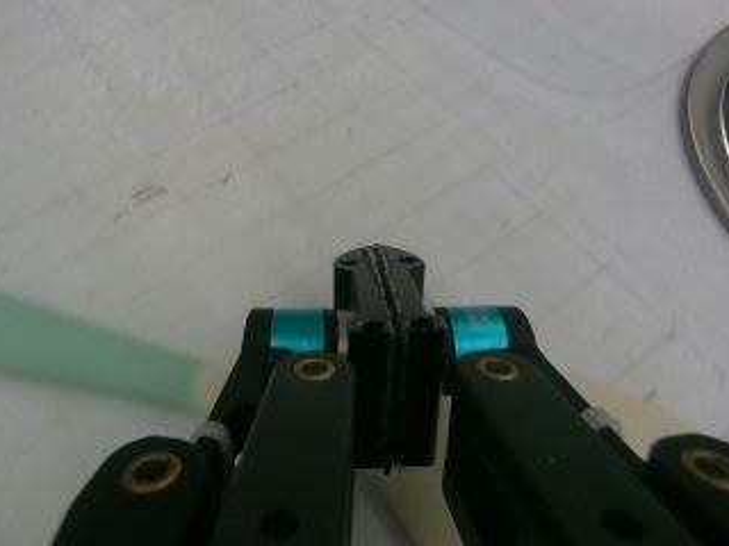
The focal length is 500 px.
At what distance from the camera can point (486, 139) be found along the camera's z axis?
0.139 metres

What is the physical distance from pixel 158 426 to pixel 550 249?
9.7 centimetres

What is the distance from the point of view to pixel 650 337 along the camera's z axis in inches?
4.37

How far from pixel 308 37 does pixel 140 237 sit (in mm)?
88

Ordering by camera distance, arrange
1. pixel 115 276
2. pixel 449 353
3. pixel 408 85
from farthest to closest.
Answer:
1. pixel 408 85
2. pixel 115 276
3. pixel 449 353

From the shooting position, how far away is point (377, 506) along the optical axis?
89 mm

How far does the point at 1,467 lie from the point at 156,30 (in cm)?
14.1

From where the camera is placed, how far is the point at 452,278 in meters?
0.117

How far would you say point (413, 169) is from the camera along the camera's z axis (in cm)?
13.4

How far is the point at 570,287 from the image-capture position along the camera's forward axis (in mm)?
117

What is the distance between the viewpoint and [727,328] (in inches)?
4.43

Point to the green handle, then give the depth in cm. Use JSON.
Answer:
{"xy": [12, 335], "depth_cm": 10.8}

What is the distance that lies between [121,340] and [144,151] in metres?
0.058

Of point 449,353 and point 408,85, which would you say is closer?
point 449,353

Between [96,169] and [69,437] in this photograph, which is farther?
[96,169]

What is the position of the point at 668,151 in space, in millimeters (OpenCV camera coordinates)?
(80, -32, 138)

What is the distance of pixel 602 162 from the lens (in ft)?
0.444

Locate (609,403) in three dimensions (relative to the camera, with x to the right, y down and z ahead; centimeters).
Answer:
(4.9, 2.6, 10.4)
